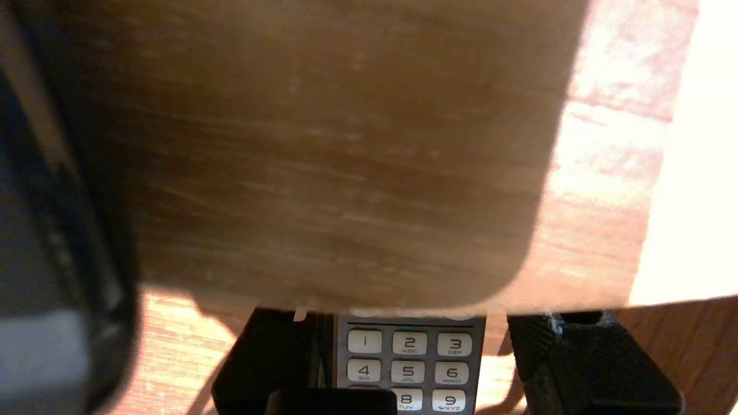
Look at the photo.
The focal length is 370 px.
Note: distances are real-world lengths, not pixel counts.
Question: How much is the distance from the spot at pixel <187, 385> to the spot at pixel <181, 333>? Spell it out.
Answer: Three centimetres

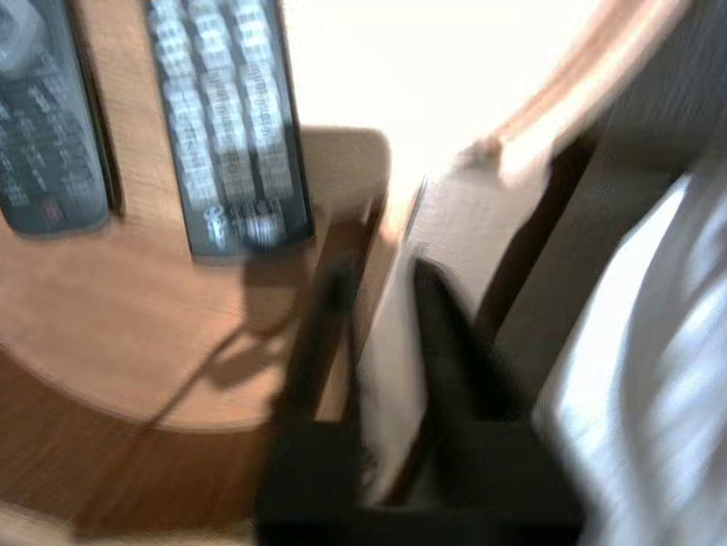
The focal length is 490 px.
Question: How much is the distance from the spot at pixel <566, 374> to the spot at pixel <223, 318>? Spell it out.
Answer: Thirty-six centimetres

